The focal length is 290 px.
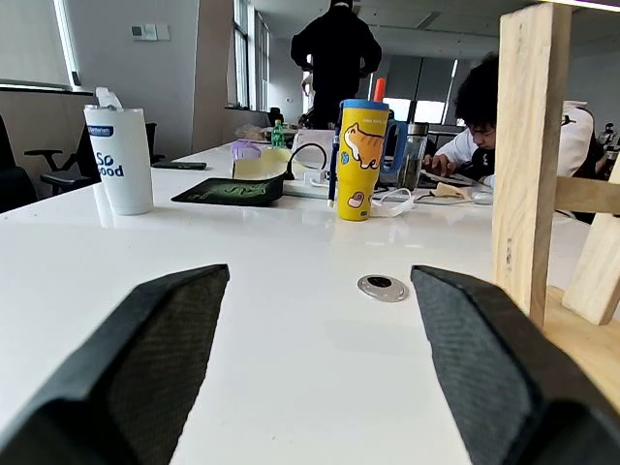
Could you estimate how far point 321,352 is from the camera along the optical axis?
0.24 meters

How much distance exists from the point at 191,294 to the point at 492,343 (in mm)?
68

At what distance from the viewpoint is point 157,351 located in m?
0.06

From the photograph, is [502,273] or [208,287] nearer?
[208,287]

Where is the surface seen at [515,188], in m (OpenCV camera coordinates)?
(0.144, -0.047, 0.213)

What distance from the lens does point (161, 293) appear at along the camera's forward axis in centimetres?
6.6

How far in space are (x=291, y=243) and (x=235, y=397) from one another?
277 millimetres

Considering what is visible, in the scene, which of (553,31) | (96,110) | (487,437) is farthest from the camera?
(96,110)

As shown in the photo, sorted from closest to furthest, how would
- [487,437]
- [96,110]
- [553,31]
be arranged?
[487,437], [553,31], [96,110]

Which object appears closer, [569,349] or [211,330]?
[211,330]

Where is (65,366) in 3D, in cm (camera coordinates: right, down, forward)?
(-4.2, 1.9, 4.8)

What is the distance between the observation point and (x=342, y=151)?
55.5 cm

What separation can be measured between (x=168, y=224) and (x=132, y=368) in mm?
506

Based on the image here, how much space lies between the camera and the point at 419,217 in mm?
636

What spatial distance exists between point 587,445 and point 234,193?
75.0 centimetres

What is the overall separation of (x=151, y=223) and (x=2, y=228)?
0.20m

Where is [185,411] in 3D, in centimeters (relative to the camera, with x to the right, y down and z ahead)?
(-3.2, 3.8, 7.1)

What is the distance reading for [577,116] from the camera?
0.80m

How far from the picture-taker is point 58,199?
59.3cm

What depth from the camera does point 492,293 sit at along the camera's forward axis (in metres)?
0.07

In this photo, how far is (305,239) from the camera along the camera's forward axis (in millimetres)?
474

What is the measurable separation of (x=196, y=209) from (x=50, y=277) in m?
0.29

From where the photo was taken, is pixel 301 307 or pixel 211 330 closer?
pixel 211 330
